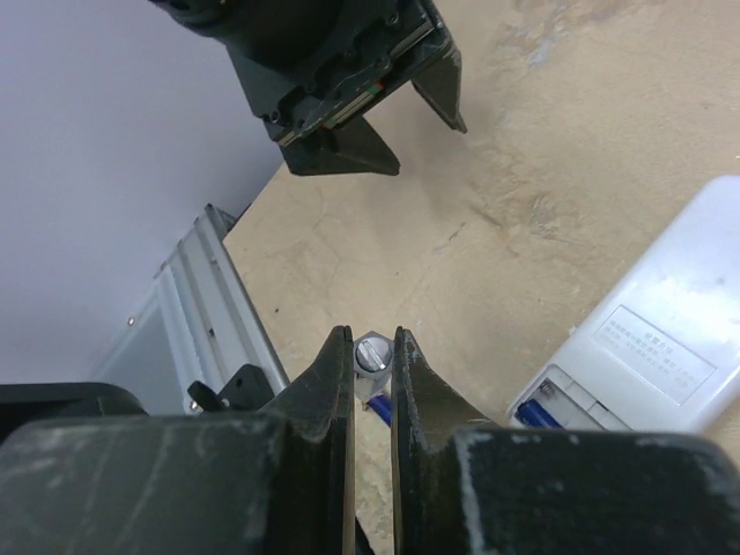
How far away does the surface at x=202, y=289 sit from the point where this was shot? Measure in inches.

15.7 in.

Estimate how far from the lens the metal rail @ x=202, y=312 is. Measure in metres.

0.386 m.

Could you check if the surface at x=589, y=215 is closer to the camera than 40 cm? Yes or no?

Yes.

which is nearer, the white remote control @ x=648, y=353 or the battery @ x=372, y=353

The battery.

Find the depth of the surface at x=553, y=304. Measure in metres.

0.210 m.

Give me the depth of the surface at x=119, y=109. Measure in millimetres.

349 mm.

